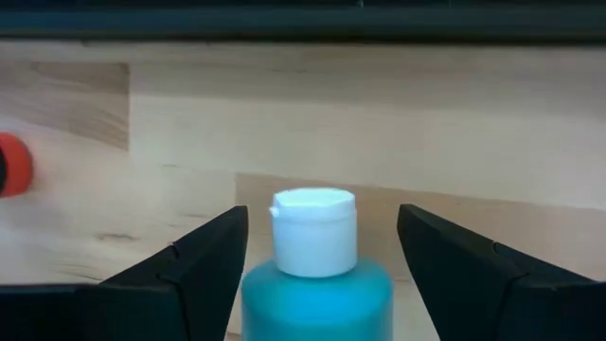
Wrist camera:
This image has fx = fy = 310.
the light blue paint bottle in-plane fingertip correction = Left 6 mm, down 8 mm.
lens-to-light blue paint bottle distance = 94 mm.
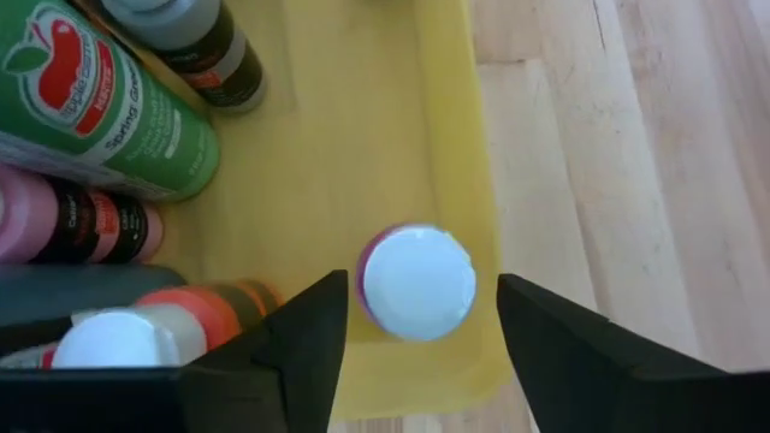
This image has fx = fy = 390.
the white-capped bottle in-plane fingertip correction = Left 3 mm, up 6 mm.
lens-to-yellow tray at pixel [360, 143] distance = 199 mm.
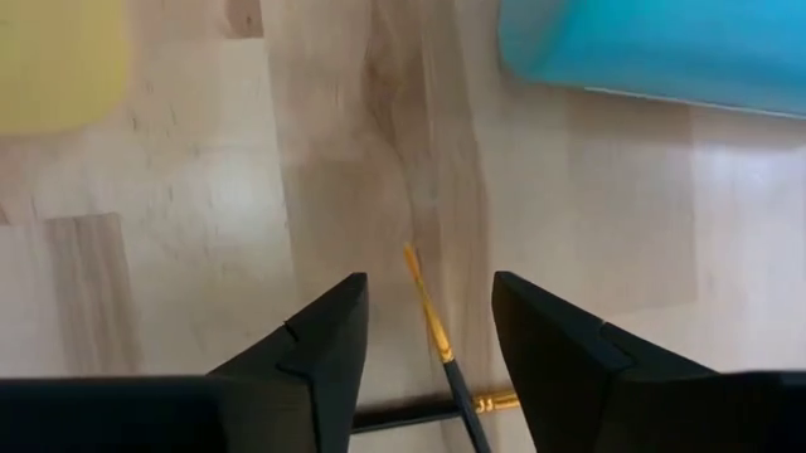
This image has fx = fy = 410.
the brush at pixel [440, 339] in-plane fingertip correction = Right 1 mm, down 21 mm.
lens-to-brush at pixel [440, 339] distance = 124 mm.
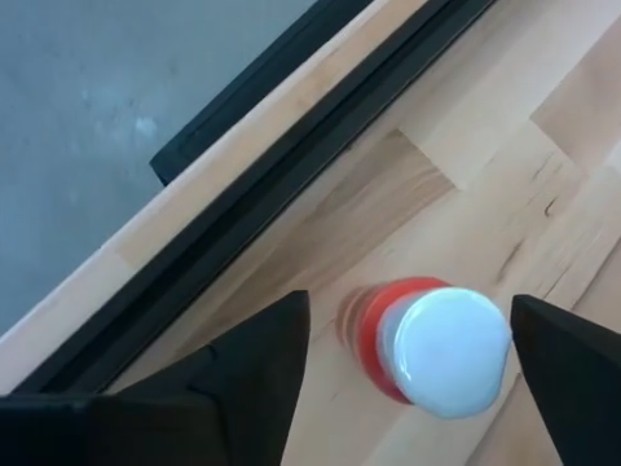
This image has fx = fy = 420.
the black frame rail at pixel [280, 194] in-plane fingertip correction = Left 48 mm, up 13 mm.
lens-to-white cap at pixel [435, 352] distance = 85 mm.
